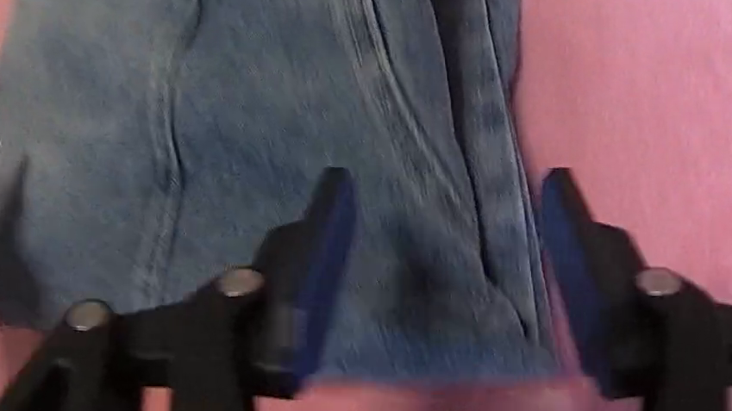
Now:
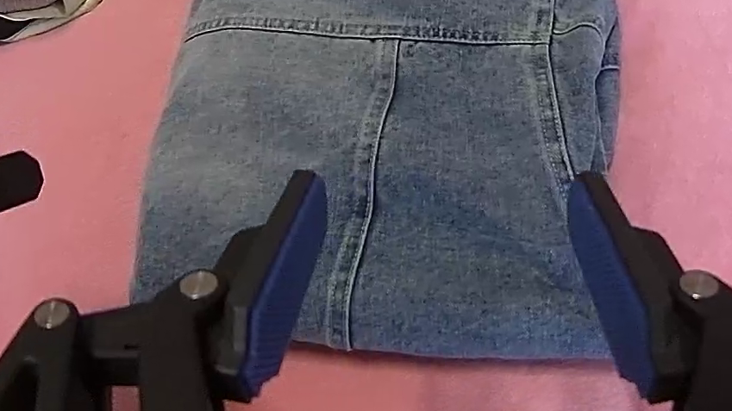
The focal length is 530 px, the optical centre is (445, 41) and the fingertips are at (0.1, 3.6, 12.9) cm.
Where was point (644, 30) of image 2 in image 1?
out of view
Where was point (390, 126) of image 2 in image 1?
[185, 62]
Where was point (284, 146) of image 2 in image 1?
[84, 111]
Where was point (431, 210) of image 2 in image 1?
[244, 177]
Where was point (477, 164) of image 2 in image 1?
[284, 97]
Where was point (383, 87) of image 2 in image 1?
[180, 6]
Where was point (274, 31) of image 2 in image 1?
out of view
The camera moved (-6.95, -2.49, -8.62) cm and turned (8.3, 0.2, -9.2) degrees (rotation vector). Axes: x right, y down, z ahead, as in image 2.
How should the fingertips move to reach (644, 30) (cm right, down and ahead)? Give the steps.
Same point in image 1: out of view, so can't triangulate
Depth by eye ≈ 31.1 cm
Right of the camera ≈ 12.3 cm
Down from the camera ≈ -0.7 cm
From the fingertips = (right, down, depth) - fingertips = (12.3, -0.7, 31.1) - (0.1, 3.6, 12.9) = (12.2, -4.3, 18.2) cm
If I closed now, would that point be between the fingertips? no
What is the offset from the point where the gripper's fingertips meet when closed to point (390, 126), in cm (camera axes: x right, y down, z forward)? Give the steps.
Same point in image 1: (185, 62)
Lens distortion: significant, but it mostly cancels in the depth
Without the rotation = (185, 62) rotated by (-8.3, -0.2, 9.2) degrees = (174, 97)
Parallax in x = 174 - 390 = -216 px
Pixels from centre = 174 - 445 = -271 px
Depth = (focal length * move right - pixels from centre * move ahead) / parallax = (530 * (-6.95) - (-271) * (-8.62)) / (-216) = (-3683.5 - 2336.02) / (-216) = -6019.52 / (-216) = 27.9 cm
Right of the camera = (x - centre x) * depth / focal length = (390 - 445) * 27.9 / 530 = -2.9 cm
Down from the camera = (y - centre y) * depth / focal length = (126 - 41) * 27.9 / 530 = 4.5 cm
From the fingertips = (right, down, depth) - fingertips = (-2.9, 4.5, 27.9) - (0.1, 3.6, 12.9) = (-3.0, 0.9, 15.0) cm
If I closed now, would that point be between the fingertips? no
